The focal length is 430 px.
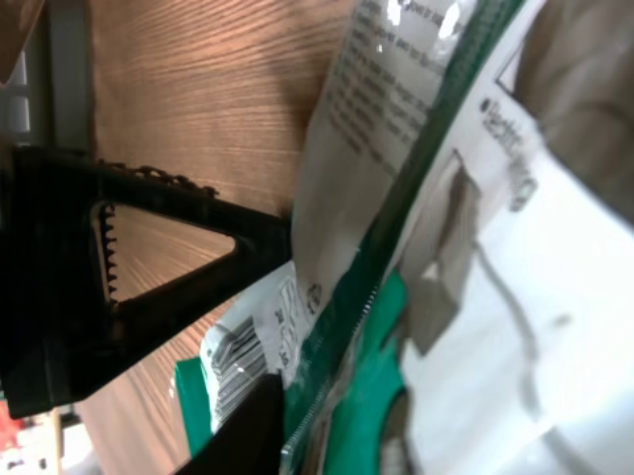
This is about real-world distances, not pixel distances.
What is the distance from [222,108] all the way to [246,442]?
6.09 inches

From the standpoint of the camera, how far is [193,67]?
20.9 centimetres

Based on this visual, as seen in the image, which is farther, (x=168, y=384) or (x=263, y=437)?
(x=168, y=384)

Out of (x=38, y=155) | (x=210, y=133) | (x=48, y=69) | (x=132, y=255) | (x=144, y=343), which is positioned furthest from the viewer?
(x=48, y=69)

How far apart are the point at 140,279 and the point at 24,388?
212 mm

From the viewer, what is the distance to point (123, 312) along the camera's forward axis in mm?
123

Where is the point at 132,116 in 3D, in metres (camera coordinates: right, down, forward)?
(-0.123, -0.081, 0.289)

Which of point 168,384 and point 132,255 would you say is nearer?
point 168,384

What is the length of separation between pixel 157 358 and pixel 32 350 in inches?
7.94

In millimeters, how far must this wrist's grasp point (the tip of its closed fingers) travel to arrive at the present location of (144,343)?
58

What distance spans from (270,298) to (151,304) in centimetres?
3.7

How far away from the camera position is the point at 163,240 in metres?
0.263

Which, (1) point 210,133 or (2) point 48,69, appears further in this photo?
(2) point 48,69

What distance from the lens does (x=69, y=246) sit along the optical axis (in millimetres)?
104

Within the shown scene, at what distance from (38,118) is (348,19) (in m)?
0.336

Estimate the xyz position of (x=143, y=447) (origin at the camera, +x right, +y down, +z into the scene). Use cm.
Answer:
(-13.7, 16.7, 34.3)

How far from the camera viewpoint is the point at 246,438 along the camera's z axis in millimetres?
65

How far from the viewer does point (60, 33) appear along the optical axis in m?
0.358

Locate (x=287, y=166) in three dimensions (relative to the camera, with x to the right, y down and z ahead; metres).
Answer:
(-0.010, -0.025, 0.154)

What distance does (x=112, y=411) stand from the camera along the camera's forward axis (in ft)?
1.369

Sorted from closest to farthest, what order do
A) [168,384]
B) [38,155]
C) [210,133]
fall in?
[38,155] < [210,133] < [168,384]

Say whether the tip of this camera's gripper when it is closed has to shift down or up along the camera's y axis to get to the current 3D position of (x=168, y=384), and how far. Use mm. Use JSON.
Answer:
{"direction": "down", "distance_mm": 61}

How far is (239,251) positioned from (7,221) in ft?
0.210

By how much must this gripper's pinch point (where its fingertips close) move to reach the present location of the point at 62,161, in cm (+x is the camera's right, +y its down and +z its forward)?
(-6.2, -5.2, 0.6)

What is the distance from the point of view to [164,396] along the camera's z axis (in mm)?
289

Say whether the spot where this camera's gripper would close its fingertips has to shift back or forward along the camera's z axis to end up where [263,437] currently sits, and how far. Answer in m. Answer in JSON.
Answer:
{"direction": "back", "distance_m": 0.027}

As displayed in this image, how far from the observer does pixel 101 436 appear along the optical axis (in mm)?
476
